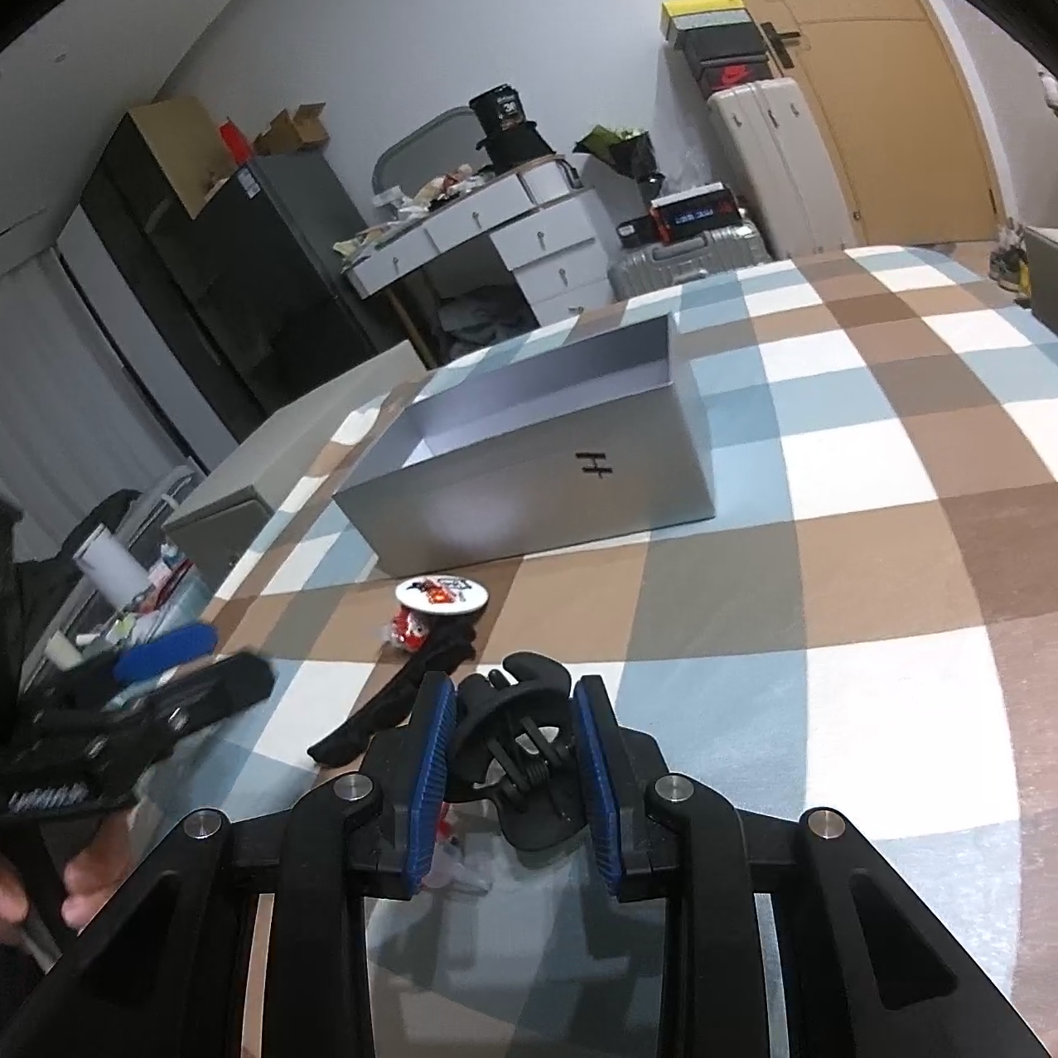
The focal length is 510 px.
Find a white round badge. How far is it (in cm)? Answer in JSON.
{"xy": [443, 596], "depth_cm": 22.5}
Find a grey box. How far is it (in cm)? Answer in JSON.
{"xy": [577, 442], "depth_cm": 19.9}
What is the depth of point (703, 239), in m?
1.122
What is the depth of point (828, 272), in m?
0.355
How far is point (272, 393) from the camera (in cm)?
234.2
